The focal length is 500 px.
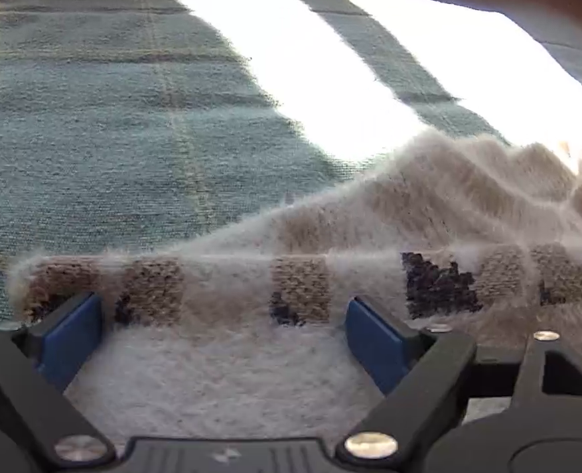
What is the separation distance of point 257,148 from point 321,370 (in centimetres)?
12.7

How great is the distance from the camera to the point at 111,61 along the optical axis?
0.254 m

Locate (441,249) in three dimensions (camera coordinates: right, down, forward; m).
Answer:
(0.058, 0.006, 0.184)

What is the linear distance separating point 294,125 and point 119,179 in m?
0.097

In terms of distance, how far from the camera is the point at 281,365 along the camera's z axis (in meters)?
0.139

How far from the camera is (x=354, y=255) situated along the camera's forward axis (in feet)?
0.572

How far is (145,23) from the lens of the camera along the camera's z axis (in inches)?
11.22

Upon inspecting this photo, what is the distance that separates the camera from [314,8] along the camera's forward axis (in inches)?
13.46

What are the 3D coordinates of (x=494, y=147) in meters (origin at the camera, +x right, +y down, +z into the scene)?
(0.108, -0.044, 0.243)

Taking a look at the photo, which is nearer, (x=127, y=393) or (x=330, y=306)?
(x=127, y=393)

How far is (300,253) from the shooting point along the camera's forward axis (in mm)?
181

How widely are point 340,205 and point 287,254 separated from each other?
0.037 m

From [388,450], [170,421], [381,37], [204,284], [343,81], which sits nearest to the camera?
[388,450]

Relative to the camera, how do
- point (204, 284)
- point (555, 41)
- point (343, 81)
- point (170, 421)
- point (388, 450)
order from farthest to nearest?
point (555, 41), point (343, 81), point (204, 284), point (170, 421), point (388, 450)

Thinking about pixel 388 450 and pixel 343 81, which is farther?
pixel 343 81

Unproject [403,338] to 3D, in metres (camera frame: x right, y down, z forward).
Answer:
(0.027, 0.024, 0.113)

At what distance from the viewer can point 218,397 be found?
125 millimetres

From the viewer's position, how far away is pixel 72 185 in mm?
193

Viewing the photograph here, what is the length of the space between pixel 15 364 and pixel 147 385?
0.162 feet

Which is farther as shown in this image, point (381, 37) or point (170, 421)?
point (381, 37)

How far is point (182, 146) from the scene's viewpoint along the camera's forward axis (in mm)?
225

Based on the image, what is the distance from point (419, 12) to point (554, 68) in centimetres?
13.5
